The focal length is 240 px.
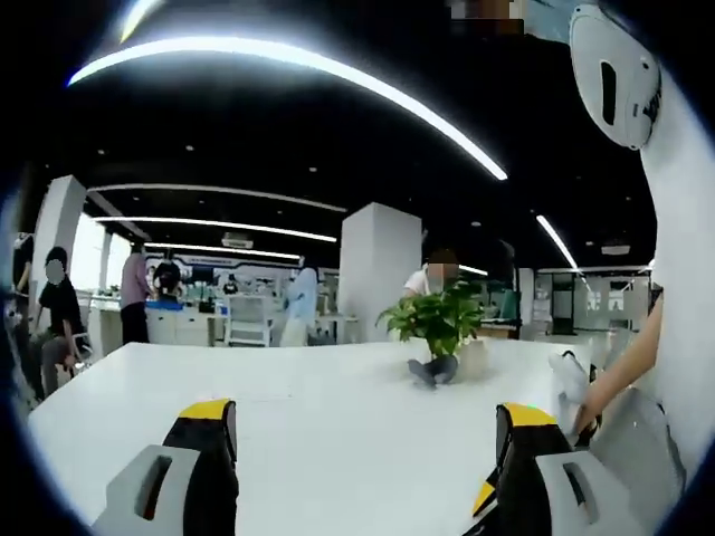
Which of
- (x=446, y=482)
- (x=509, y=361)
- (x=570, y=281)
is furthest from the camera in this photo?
(x=570, y=281)

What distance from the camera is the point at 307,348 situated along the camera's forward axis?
111.8 cm

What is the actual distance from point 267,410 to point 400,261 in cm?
304.0

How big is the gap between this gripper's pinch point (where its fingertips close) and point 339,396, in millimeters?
517

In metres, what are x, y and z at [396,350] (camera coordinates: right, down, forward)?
(0.139, 0.327, 1.211)

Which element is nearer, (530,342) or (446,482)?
(446,482)

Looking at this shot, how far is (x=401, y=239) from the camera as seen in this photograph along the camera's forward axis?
3.355 m

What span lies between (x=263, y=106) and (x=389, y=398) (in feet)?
7.133

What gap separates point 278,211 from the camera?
11.615 ft

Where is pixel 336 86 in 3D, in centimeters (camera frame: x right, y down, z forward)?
(-25.0, -153.5, 129.5)

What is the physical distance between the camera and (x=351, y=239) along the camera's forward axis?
11.804 ft

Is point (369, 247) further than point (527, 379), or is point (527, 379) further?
point (369, 247)

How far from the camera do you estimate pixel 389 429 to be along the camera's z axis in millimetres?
416

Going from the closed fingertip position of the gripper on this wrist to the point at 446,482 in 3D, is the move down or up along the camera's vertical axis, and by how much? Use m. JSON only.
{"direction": "down", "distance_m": 0.231}

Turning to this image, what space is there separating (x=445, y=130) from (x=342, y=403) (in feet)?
6.271

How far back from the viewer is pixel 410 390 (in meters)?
0.644

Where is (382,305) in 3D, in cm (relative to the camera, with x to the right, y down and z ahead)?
(17.6, 23.4, 318.6)

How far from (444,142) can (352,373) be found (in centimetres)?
221.6

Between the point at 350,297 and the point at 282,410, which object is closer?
the point at 282,410

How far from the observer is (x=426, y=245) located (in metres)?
3.927

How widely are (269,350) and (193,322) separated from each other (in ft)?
5.379

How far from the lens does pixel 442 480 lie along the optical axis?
0.812 ft

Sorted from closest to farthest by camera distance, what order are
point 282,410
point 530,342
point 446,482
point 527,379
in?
point 446,482, point 282,410, point 527,379, point 530,342

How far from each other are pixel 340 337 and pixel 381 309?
0.713 metres

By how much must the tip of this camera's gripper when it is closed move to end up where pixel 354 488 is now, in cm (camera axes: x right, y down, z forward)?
(-1.8, 22.5, 11.3)

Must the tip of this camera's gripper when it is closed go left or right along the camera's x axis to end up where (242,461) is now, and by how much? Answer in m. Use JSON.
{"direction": "left", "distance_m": 0.192}

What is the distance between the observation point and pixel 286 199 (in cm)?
299.5
